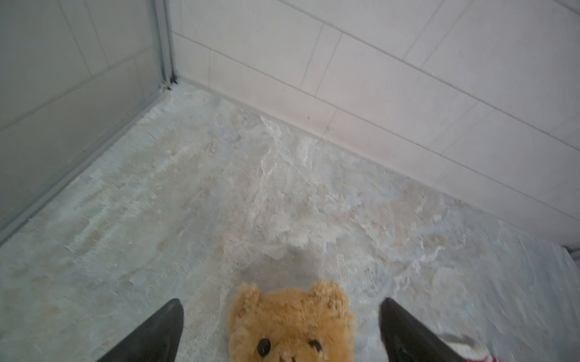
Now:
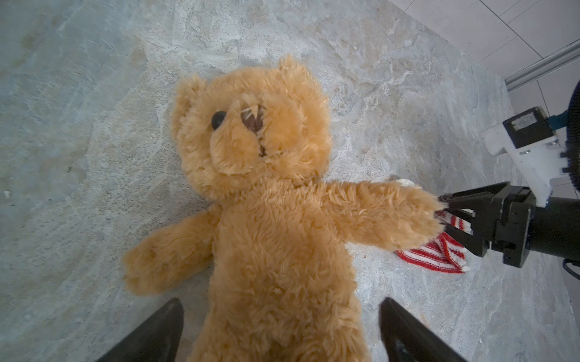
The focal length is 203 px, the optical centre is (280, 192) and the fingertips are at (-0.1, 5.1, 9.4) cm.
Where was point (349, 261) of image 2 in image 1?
out of view
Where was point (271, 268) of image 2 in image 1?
out of view
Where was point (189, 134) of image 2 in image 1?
[240, 345]
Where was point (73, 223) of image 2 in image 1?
out of view
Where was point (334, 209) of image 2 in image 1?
out of view
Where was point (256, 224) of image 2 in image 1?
out of view
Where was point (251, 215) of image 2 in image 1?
out of view
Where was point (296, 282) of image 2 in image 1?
out of view
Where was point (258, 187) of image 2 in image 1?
out of view
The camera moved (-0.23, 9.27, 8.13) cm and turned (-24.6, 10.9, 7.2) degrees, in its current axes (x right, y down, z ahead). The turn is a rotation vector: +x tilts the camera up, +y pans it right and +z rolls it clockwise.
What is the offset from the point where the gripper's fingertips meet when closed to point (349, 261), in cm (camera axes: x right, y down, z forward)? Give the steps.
Match in image 1: out of view, so can't triangulate
Depth ≈ 12.4 cm
Right of the camera ≈ 4.3 cm
Down from the camera ≈ 3.9 cm
Offset = (right, down, depth) - fingertips = (4.3, 3.9, 12.4) - (-0.1, 5.1, 9.4) = (4.4, -1.2, 3.0) cm
Between the fingers? no
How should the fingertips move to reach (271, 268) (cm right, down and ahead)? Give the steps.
Match in image 1: out of view, so can't triangulate
Depth ≈ 11.4 cm
Right of the camera ≈ -0.5 cm
Down from the camera ≈ 4.0 cm
Offset = (right, down, depth) - fingertips = (-0.5, 4.0, 11.4) - (-0.1, 5.1, 9.4) = (-0.4, -1.1, 2.0) cm
Between the fingers? no
